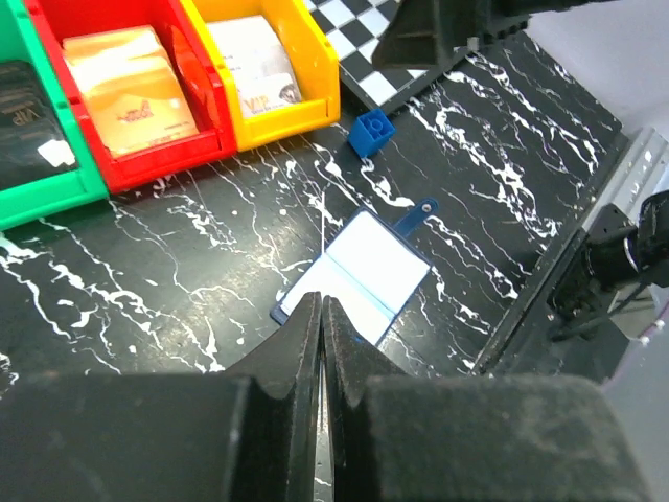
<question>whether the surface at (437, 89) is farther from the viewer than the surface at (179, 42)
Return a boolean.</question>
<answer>true</answer>
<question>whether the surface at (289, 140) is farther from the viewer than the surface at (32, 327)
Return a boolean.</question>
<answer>true</answer>
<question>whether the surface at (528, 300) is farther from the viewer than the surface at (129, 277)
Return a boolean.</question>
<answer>true</answer>
